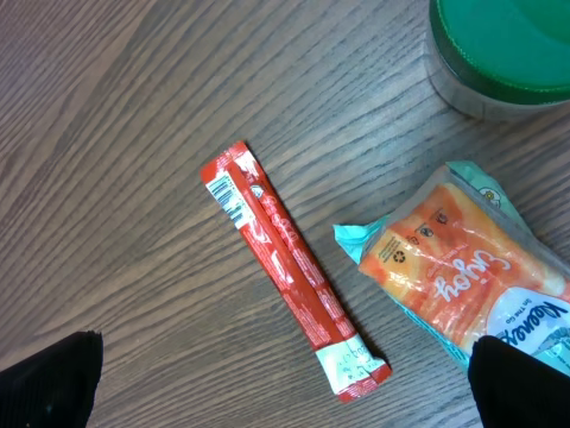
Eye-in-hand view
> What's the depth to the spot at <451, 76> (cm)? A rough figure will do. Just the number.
14
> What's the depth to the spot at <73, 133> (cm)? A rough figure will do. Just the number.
26
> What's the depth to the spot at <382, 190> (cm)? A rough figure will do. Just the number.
20
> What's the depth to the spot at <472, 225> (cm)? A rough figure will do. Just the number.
14
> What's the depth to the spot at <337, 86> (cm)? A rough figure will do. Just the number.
20
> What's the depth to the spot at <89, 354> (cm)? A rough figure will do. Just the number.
9
